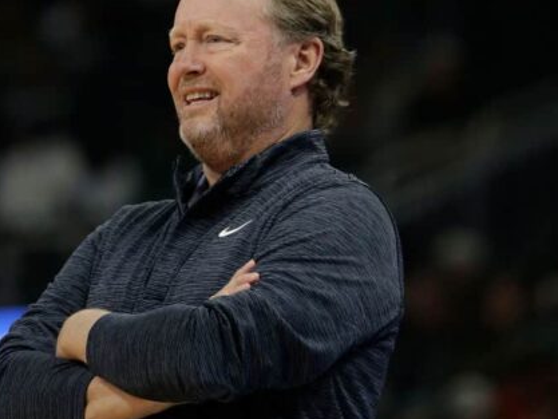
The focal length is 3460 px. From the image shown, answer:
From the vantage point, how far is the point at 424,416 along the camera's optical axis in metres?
19.4

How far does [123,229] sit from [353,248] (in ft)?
3.47

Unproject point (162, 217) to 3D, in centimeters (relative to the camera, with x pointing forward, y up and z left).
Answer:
(752, -2, 25)

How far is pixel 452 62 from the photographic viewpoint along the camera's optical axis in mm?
26149

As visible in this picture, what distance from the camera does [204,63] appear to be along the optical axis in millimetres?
7170

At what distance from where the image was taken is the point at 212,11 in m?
7.25

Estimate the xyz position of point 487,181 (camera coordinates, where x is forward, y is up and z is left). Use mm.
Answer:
(23606, 192, -1423)

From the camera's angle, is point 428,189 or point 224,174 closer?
point 224,174

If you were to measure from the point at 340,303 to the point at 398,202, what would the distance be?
56.3 feet

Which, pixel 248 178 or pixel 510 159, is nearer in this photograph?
pixel 248 178

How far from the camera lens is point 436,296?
2154 centimetres

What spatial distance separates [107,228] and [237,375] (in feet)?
5.38

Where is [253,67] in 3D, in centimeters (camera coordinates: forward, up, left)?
(719, 29, 5)

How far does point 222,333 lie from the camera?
6.23 meters

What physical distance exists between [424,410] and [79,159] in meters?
6.62

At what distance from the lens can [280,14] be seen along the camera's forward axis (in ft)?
23.9

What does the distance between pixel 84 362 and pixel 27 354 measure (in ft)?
1.09

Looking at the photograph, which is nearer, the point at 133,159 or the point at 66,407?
the point at 66,407

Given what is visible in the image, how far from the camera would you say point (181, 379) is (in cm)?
625

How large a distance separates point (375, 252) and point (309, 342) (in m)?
0.53

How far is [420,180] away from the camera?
24087mm
